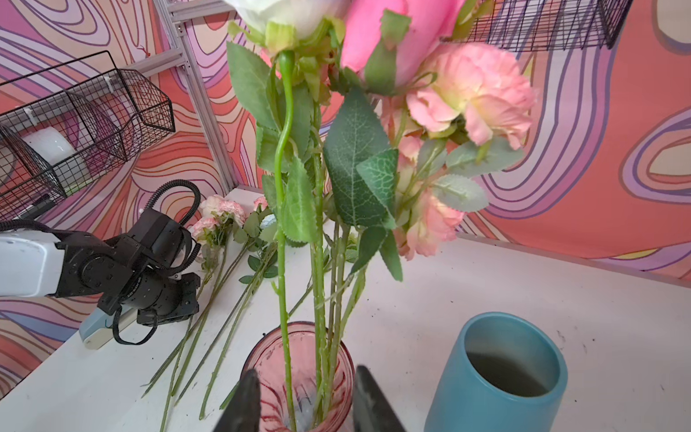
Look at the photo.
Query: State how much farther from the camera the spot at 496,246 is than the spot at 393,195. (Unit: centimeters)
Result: Around 48.8 cm.
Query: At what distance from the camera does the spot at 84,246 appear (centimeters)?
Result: Around 30.0 cm.
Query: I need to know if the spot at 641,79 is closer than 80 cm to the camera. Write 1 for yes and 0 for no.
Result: 1
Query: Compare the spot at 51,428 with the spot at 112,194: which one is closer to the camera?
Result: The spot at 51,428.
